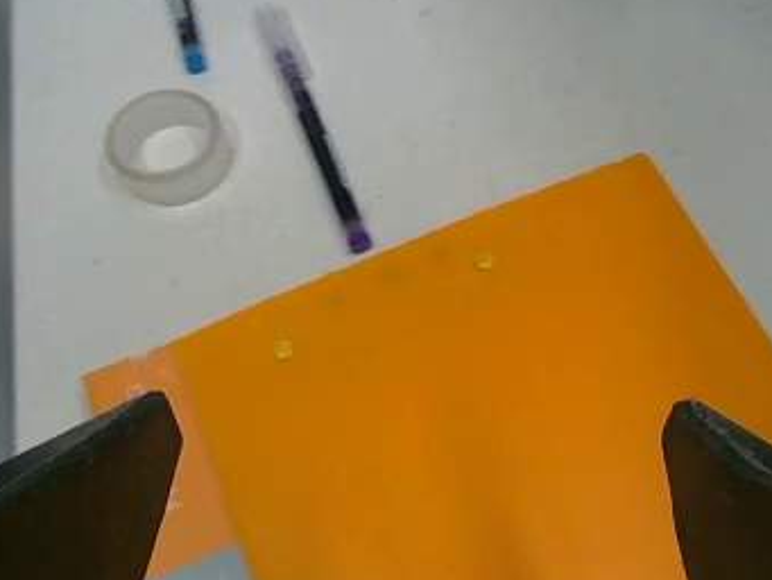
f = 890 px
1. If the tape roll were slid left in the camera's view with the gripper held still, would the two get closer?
no
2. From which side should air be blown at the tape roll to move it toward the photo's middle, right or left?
left
